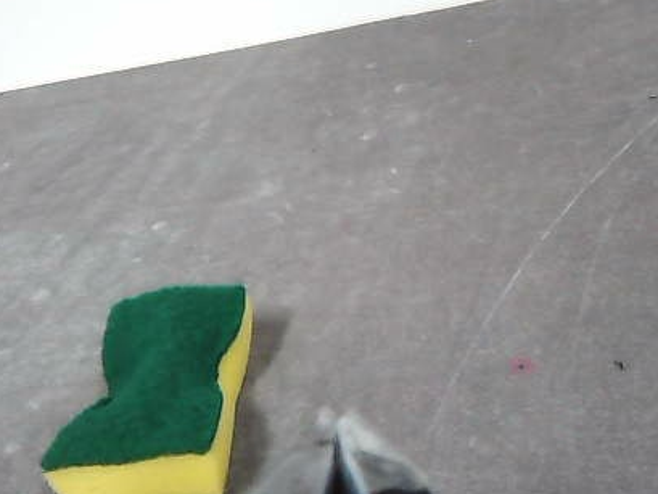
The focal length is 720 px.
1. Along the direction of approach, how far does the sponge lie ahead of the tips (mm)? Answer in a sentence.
It's 110 mm.
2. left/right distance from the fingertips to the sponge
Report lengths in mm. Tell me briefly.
67 mm to the left, roughly.
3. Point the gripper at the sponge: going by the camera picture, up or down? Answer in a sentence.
Move down in the image.
